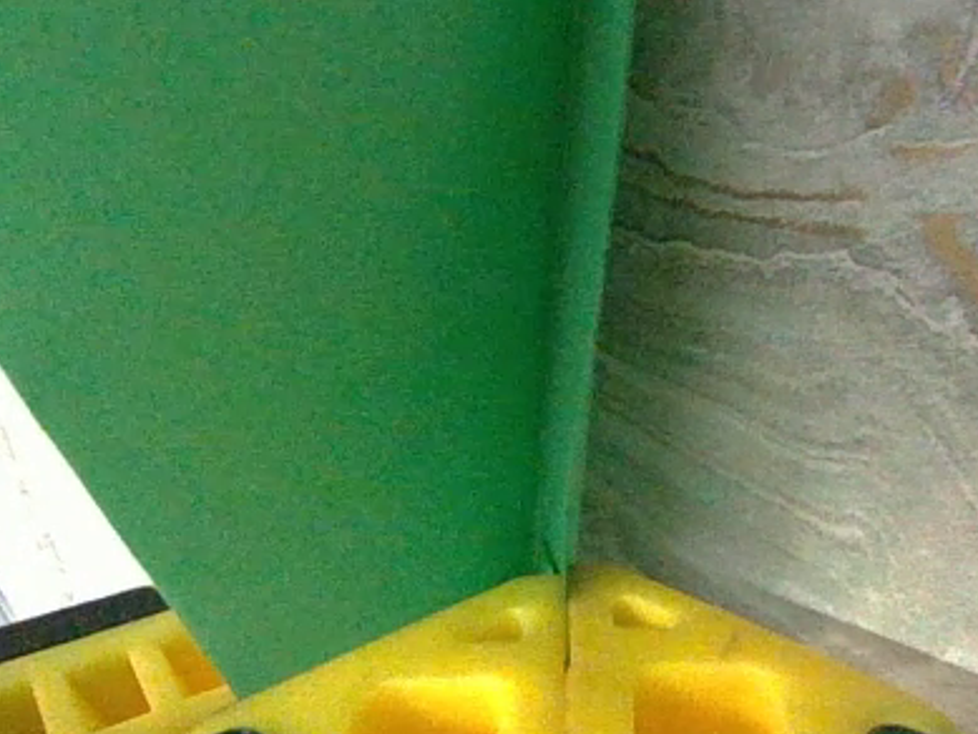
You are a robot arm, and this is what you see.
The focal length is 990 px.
Move the jaws to point at the green paper at x=227, y=74: how far each way?
2.5 cm left and 5.3 cm up to line up with the green paper at x=227, y=74.
How far into the scene is the green paper at x=227, y=74, counting from the camera?
Somewhere near 7.0 cm.
